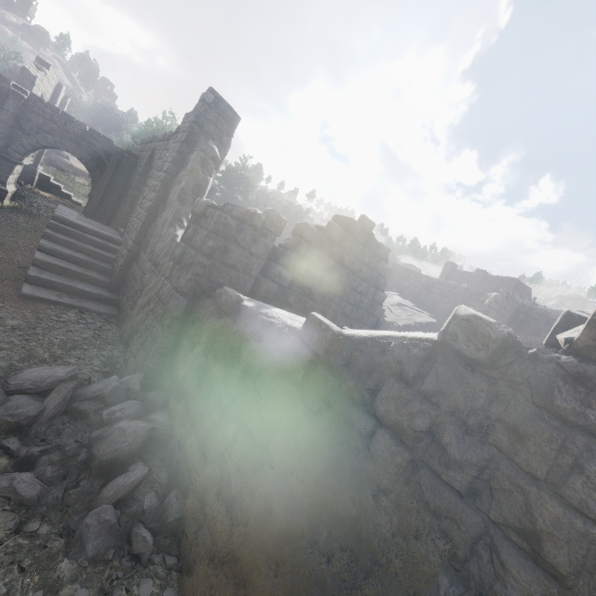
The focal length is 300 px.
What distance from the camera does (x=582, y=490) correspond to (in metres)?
1.76

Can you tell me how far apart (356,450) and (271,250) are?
5.37 meters

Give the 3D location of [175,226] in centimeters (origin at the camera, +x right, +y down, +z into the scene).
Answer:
(-340, -198, 827)

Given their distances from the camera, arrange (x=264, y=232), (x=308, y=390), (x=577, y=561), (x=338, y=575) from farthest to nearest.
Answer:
(x=264, y=232) > (x=308, y=390) > (x=338, y=575) > (x=577, y=561)

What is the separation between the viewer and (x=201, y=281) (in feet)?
18.7

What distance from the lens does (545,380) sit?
2023mm

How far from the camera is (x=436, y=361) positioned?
2541 mm

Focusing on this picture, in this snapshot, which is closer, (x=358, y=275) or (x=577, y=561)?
(x=577, y=561)

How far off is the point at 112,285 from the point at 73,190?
2473 cm

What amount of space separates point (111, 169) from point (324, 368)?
16.2 m

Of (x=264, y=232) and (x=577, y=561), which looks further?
(x=264, y=232)

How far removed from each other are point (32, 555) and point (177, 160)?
383 inches

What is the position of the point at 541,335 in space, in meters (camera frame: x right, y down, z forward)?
(14.44, 2.24, 17.67)

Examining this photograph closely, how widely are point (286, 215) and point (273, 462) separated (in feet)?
168

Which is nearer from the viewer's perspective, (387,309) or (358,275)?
(358,275)

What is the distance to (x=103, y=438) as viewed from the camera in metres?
4.34

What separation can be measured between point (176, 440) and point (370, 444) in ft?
11.6

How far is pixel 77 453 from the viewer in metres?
4.14

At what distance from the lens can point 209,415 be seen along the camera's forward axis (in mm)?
4441

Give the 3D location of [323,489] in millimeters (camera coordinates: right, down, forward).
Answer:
(244, 1824, 2840)

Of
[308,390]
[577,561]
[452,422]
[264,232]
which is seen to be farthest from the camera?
[264,232]

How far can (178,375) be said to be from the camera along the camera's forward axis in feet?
17.9

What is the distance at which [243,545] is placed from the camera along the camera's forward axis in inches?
125
